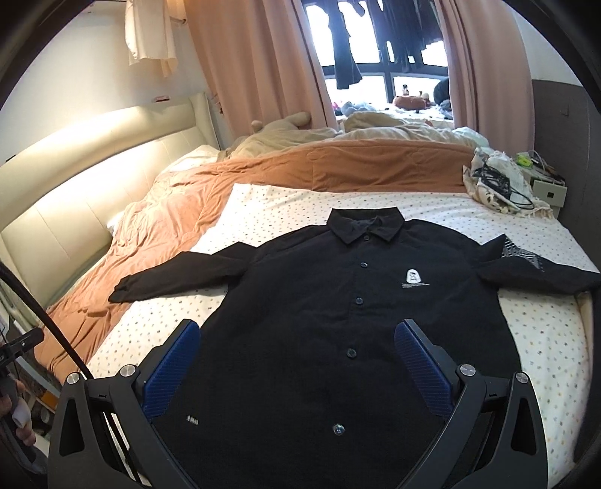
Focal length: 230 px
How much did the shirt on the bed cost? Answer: I can't tell its price from the photo.
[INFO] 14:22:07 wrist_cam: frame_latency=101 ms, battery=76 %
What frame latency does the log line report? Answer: The log line reports a frame latency of 101 ms.
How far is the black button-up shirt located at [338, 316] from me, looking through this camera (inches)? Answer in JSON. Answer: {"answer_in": 14.4}
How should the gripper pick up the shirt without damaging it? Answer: Pinch a fold of the fabric gently, away from the buttons, and lift it slowly.
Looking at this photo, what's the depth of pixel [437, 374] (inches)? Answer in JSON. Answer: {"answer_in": 2.8}
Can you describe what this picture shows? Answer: A black long-sleeved shirt is spread out on a bed with spotted and orange bedding, with two gripper jaws in the foreground and curtains and a window behind.
